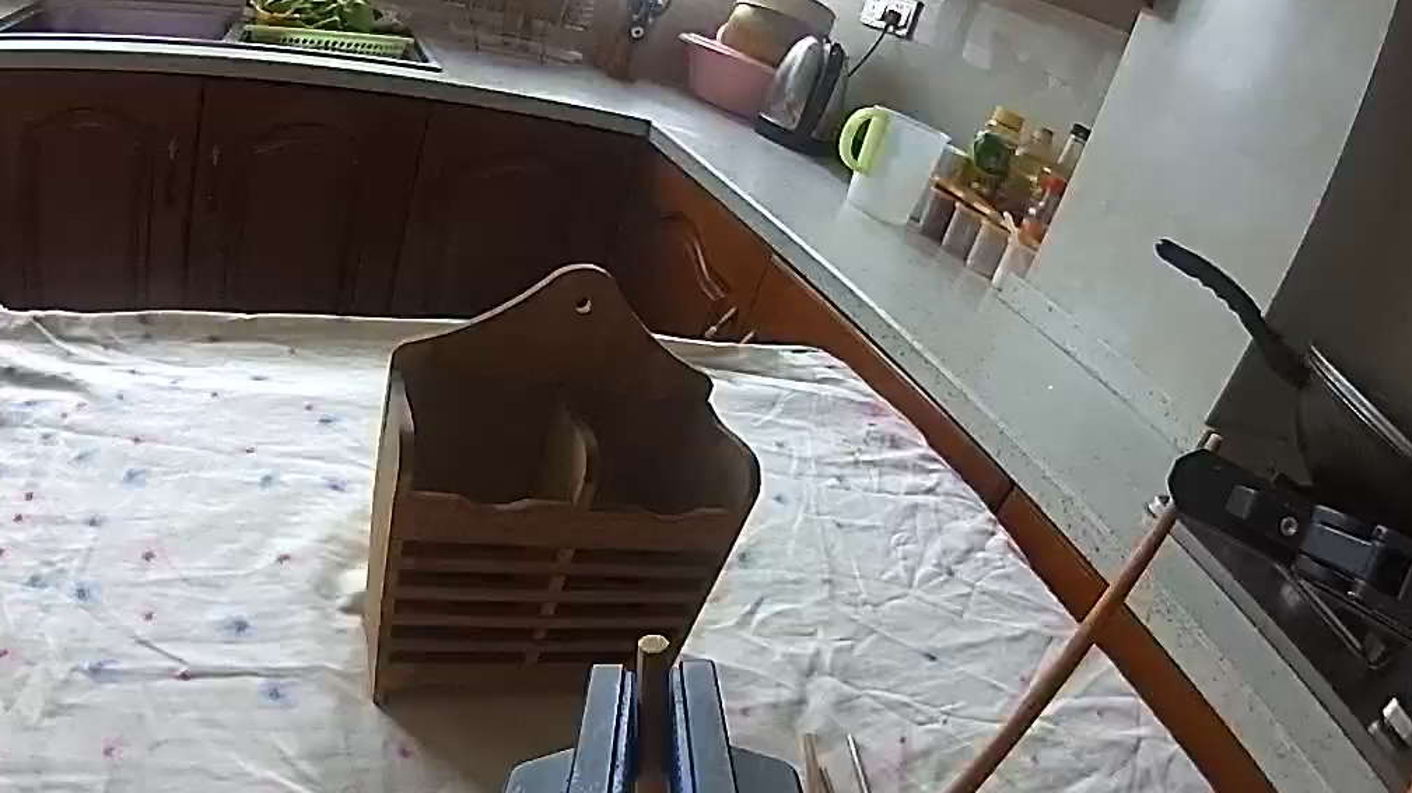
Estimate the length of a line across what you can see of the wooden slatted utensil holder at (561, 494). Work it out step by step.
True span ≈ 18.0 cm
Edges: (543, 281), (572, 684)
Apparent span = √((572 − 543)² + (684 − 281)²) = 404 px
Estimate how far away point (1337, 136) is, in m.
0.628
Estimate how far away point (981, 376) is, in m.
0.786
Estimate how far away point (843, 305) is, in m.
0.906
